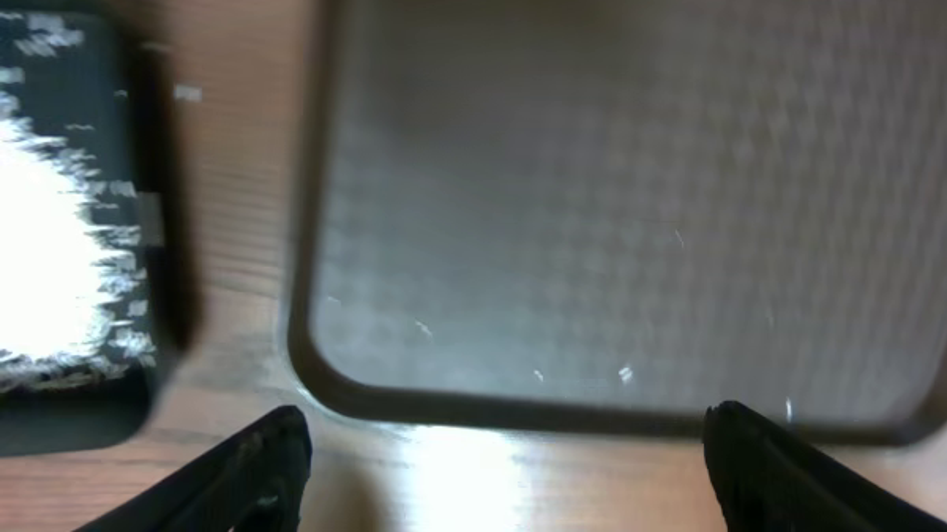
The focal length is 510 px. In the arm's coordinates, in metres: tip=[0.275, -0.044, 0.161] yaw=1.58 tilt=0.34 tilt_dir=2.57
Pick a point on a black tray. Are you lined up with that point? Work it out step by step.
Black tray: at (654, 207)
Where the gripper would land: (443, 258)
Error right in the picture ~ 0.113 m
Error up in the picture ~ 0.025 m
Picture right, in the arm's axes = (cos(yaw), sin(yaw)) = (cos(1.58), sin(1.58)) = (-0.009, 1.000)
Picture up, in the arm's axes = (-sin(yaw), cos(yaw)) = (-1.000, -0.009)
Move = error right * picture right + error up * picture up = 0.113 * (-0.009, 1.000) + 0.025 * (-1.000, -0.009) = (-0.026, 0.113) m
Goal = tip + move = (0.275, -0.044) + (-0.026, 0.113) = (0.249, 0.069) m
Length of the move = sqrt((-0.026)**2 + 0.113**2) = 0.116 m
Lined up (within 0.02 m)? 0.116 >= 0.02, so no
